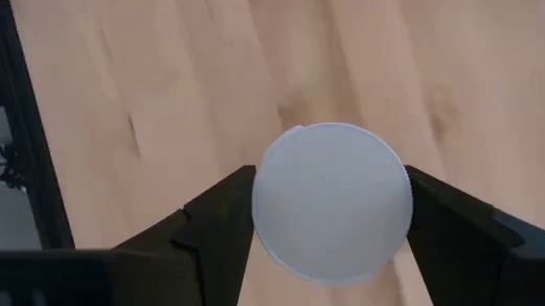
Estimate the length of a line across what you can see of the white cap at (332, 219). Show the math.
True size ≈ 4.5 cm
Edges: (332, 123), (332, 284)
Size in the image = 284 − 123 = 161 px
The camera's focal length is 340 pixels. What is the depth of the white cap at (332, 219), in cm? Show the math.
Distance from the camera = focal length × true size ÷ size in the image = 340 × 4.5 ÷ 161 = 9.5 cm
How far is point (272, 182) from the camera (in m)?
0.099
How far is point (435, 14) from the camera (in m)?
0.219
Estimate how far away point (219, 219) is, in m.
0.070
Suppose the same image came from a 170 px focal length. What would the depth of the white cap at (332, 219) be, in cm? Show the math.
Distance from the camera = focal length × true size ÷ size in the image = 170 × 4.5 ÷ 161 = 4.8 cm
